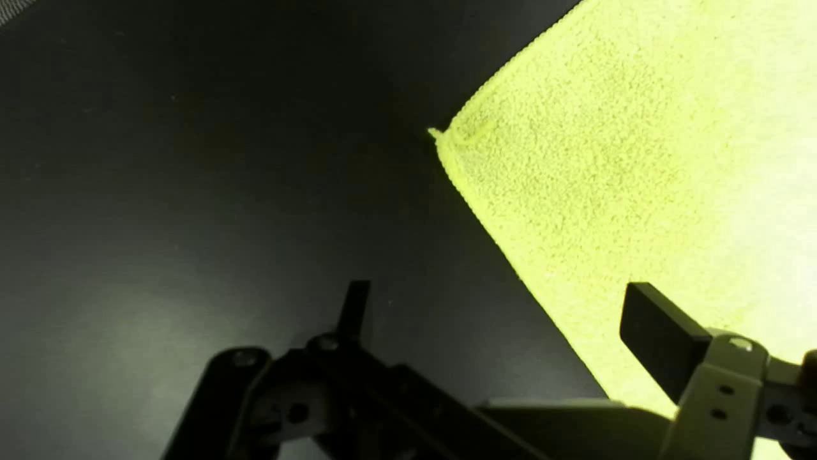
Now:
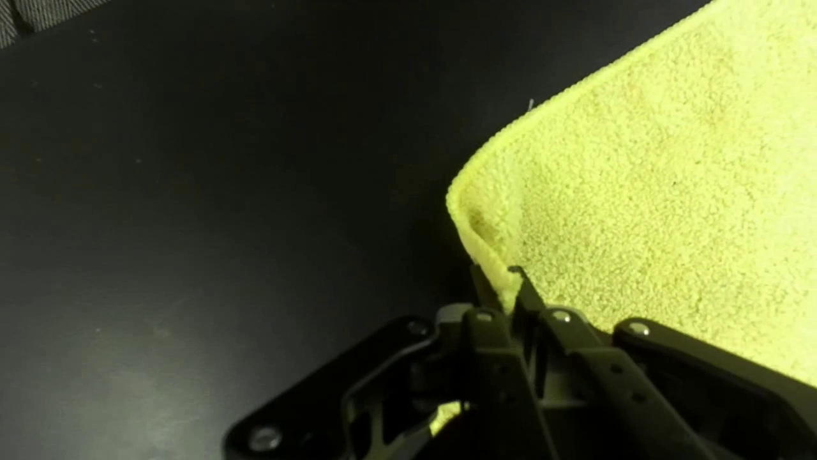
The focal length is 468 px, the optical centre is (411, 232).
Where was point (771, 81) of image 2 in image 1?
out of view
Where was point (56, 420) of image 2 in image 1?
[161, 321]
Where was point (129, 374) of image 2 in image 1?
[210, 276]
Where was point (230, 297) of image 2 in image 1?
[278, 201]
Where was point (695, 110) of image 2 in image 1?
out of view
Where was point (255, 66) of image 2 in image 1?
out of view
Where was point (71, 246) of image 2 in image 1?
[135, 181]
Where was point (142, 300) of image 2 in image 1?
[205, 216]
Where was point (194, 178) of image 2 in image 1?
[225, 105]
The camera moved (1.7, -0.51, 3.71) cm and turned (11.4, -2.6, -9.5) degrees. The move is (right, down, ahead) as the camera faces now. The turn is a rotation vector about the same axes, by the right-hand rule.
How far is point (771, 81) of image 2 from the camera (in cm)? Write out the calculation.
Match in image 1: out of view, so can't triangulate
Depth by eye ≈ 17.7 cm
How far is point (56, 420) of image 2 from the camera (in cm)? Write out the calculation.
Match in image 1: (161, 321)
Lens distortion: small
With the camera's turn undone = (161, 321) rotated by (-11.4, 2.6, 9.5) degrees = (157, 376)
Parallax in x = 157 - 56 = 101 px
Pixels from centre = 157 - 411 = -254 px
Depth = (focal length * move right - pixels from centre * move ahead) / parallax = (468 * 1.7 - (-254) * 3.71) / 101 = (795.6 - (-942.34)) / 101 = 1737.94 / 101 = 17.2 cm
